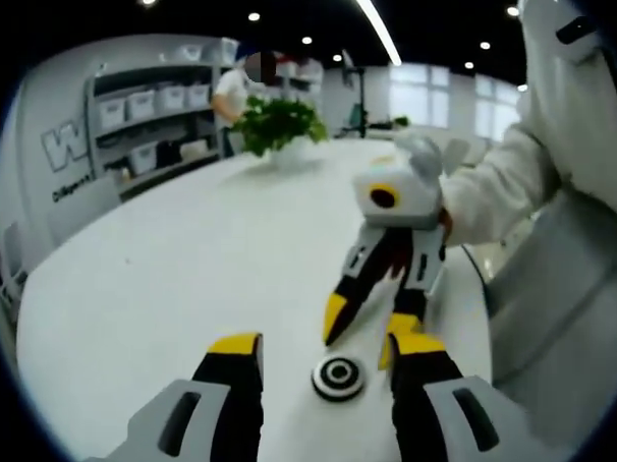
Looking from the camera, how much further away is the spot at pixel (319,150) than the spot at pixel (246,330) in centimetres? Reply in plain English.
Answer:
Depth difference is 104 cm.
quick q: the green plant at pixel (277,126) under 130 cm from the cam? Reply YES or NO.
Answer:
YES
If I drew a straight line from the green plant at pixel (277,126) to the white sleeve at pixel (496,192), how long would it be in centimetres? Reply in plain English.
Answer:
Around 68 cm.
in the picture how much farther away the spot at pixel (474,108) is than the spot at pixel (149,136)
Answer in centimetres. Reply in plain English.
Answer:
Roughly 137 cm farther from the camera.
